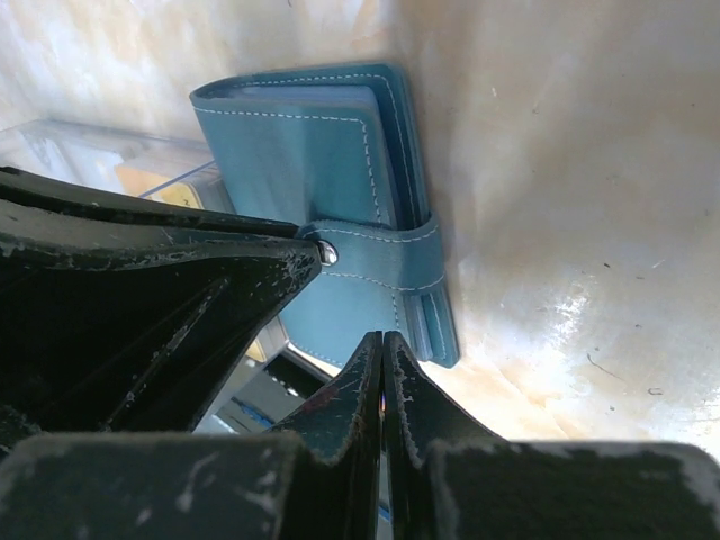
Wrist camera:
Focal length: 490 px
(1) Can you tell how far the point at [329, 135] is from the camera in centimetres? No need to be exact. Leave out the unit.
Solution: 13
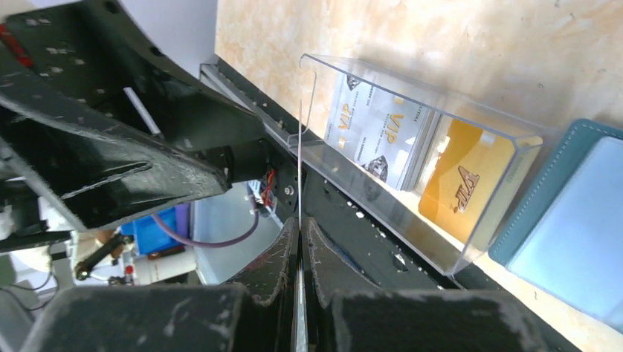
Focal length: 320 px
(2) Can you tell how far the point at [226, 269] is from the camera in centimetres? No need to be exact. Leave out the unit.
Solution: 73
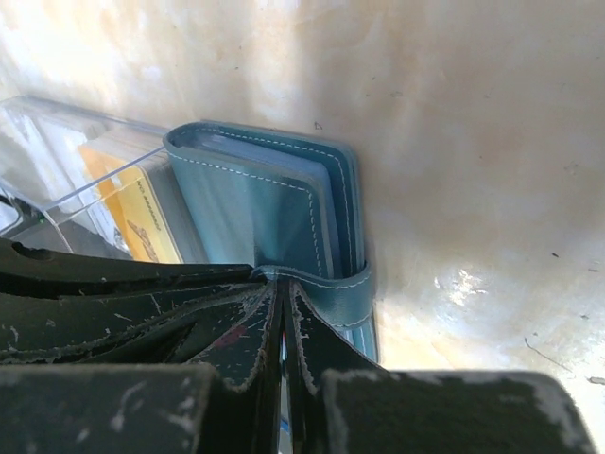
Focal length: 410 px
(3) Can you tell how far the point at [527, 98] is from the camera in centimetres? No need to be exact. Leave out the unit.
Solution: 8
